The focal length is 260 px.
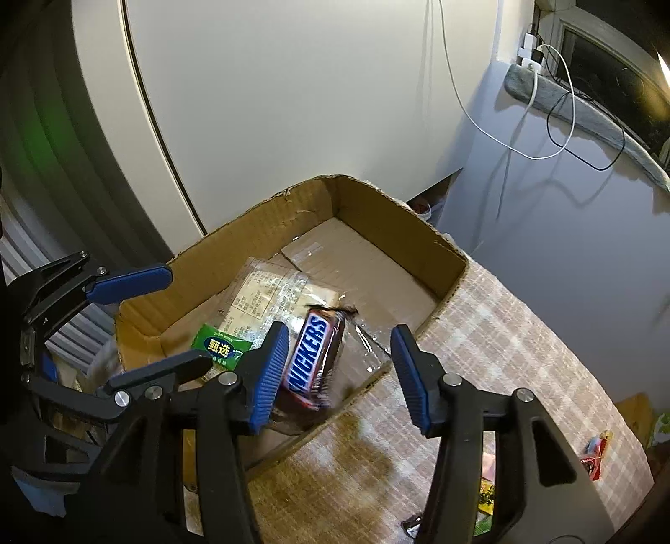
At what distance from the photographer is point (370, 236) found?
0.865 feet

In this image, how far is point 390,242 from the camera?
0.808ft

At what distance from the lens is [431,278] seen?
0.225m

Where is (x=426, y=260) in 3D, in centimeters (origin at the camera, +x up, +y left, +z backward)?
(0.8, -7.8, -22.1)

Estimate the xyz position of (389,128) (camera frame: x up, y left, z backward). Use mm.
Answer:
(212, -77, -342)

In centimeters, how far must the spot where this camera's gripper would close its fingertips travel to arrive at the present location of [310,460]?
8.6

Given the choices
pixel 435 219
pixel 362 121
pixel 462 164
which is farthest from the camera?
pixel 435 219

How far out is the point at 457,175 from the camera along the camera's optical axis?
62.5cm

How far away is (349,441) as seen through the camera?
138mm

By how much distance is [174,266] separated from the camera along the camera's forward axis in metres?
0.182

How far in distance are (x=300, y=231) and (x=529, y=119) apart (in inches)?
19.83

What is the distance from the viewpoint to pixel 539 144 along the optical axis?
0.363m

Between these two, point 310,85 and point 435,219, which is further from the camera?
point 435,219

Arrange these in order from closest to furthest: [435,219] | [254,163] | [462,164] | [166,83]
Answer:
[166,83] → [254,163] → [462,164] → [435,219]

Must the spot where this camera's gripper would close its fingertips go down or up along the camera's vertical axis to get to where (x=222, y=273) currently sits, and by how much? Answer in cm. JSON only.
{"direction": "up", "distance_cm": 3.3}

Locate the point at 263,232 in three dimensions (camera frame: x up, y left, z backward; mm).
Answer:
(35, 70, -236)

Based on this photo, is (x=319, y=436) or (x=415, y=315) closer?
(x=319, y=436)

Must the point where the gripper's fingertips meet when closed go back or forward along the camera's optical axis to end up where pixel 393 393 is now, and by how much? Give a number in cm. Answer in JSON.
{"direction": "forward", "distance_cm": 2.8}

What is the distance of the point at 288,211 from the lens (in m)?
0.245

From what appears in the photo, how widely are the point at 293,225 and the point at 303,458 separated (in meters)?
0.206

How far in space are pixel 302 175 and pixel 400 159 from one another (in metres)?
0.197

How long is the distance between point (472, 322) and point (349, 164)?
0.267 metres

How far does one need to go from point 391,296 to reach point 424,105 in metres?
0.330

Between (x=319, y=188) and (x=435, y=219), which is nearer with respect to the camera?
(x=319, y=188)

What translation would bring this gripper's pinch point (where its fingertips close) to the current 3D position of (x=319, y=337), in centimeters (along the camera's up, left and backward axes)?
(-0.7, 1.3, -3.5)

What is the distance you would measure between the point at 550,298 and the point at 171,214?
82.2 cm

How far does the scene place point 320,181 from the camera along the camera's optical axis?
24.7 cm
